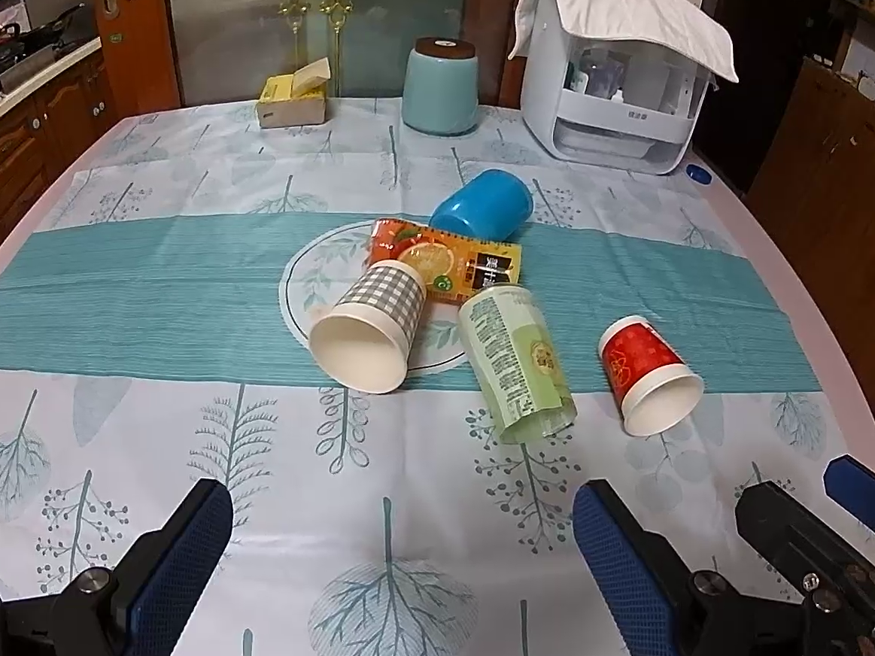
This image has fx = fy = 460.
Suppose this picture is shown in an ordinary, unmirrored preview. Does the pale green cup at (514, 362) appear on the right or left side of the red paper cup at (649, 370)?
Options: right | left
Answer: left
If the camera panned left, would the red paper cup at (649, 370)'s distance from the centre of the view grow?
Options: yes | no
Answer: yes
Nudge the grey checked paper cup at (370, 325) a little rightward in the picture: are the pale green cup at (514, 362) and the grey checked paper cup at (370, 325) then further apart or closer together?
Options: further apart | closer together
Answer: closer together
